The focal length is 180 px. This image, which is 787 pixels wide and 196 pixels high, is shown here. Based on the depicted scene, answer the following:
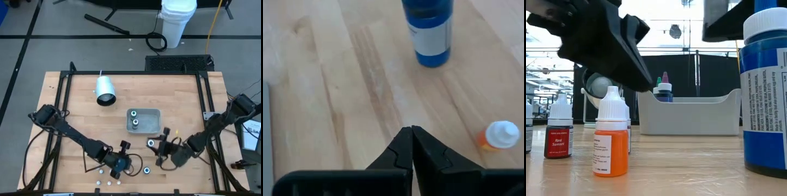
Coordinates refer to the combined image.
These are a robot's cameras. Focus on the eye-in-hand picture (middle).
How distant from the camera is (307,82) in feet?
0.707

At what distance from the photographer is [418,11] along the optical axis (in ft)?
0.369

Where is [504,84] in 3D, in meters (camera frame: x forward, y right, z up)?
(0.155, 0.098, 0.012)

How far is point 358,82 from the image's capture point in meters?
0.196

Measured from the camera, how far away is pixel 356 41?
0.216 meters

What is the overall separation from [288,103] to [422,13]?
0.188 metres

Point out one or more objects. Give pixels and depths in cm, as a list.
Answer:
- orange bottle (496, 135): 10.7 cm

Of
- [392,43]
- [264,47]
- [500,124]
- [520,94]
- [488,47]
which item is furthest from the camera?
[264,47]

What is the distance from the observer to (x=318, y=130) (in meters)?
0.189

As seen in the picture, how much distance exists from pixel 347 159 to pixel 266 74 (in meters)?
0.174

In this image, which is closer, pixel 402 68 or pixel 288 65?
pixel 402 68

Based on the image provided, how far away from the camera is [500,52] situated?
0.541ft

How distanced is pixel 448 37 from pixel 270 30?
0.271 meters

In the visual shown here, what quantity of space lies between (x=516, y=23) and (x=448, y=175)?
183 mm

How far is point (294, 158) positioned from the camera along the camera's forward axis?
0.608 feet

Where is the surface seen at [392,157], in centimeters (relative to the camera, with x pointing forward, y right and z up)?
(6.6, 0.0, -2.2)

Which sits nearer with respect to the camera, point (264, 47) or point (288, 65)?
point (288, 65)

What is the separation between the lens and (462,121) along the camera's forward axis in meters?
0.154
